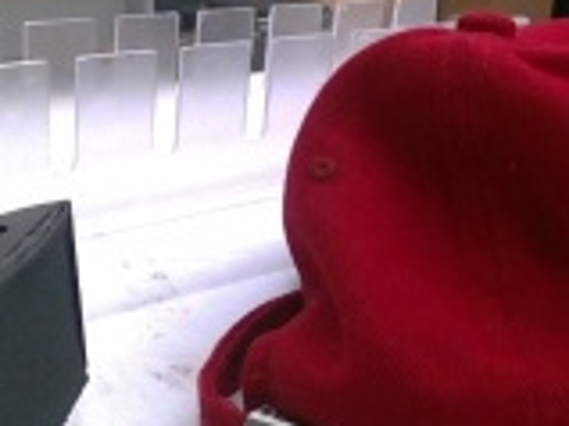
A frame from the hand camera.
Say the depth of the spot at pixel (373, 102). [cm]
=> 19.7 cm
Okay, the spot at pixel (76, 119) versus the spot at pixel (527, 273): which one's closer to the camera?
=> the spot at pixel (527, 273)
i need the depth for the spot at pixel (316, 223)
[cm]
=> 18.5 cm
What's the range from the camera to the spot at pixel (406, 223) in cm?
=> 18.3 cm
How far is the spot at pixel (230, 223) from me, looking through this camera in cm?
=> 30.6 cm
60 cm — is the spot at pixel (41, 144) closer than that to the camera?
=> yes
